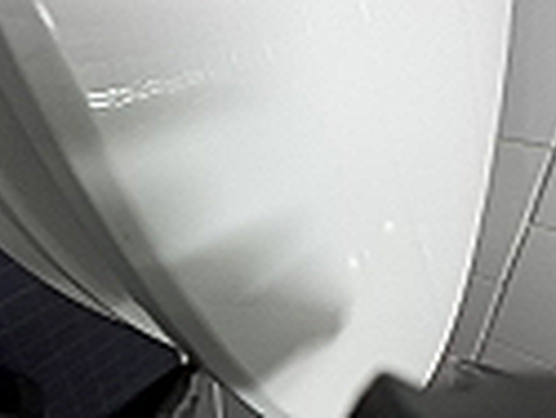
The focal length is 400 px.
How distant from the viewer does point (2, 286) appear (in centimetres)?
56.6

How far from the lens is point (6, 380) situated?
0.550 m

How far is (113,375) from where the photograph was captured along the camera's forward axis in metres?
0.804

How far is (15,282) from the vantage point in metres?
0.582

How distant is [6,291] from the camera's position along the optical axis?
0.574m

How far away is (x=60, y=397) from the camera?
2.307 ft

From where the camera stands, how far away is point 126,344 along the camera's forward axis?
0.814 m

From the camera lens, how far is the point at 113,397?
32.12 inches

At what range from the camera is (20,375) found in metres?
0.562
